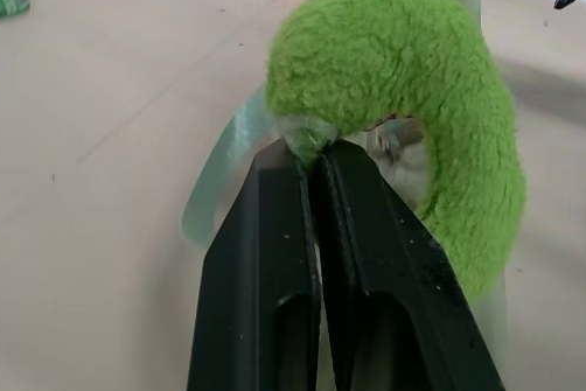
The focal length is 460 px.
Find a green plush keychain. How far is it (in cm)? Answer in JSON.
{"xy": [383, 44], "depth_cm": 8.1}
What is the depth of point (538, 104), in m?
0.410
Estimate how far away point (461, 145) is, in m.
0.088
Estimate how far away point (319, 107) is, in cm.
8.2
